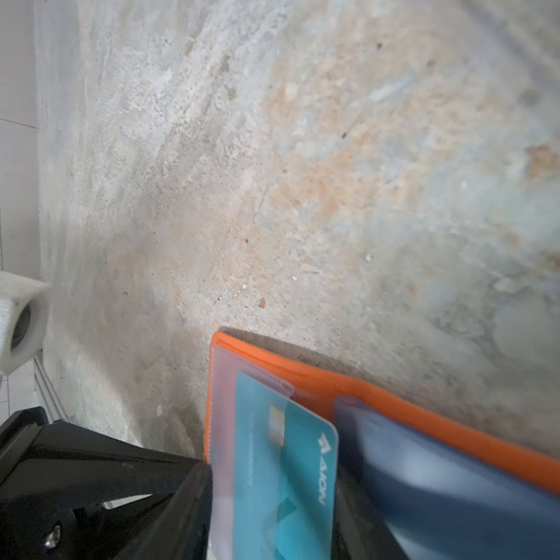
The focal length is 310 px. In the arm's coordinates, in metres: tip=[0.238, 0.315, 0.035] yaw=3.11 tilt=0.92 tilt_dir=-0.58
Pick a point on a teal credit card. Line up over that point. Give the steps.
Teal credit card: at (283, 475)
Spot straight below the gripper: (285, 468)
Offset right in the picture: about -0.001 m
Offset up in the picture: about -0.003 m
Picture right, in the arm's axes = (cos(yaw), sin(yaw)) = (cos(3.11), sin(3.11)) = (-1.000, 0.032)
Picture up, in the arm's axes = (-sin(yaw), cos(yaw)) = (-0.032, -1.000)
Move = offset right * picture right + offset up * picture up = -0.001 * (-1.000, 0.032) + (-0.003) * (-0.032, -1.000) = (0.001, 0.003) m
Goal = tip + move = (0.238, 0.315) + (0.001, 0.003) = (0.239, 0.318) m
Length of the move = sqrt(0.001^2 + 0.003^2) = 0.003 m
Lined up to begin with (within 0.02 m)? 0.003 < 0.02, so yes
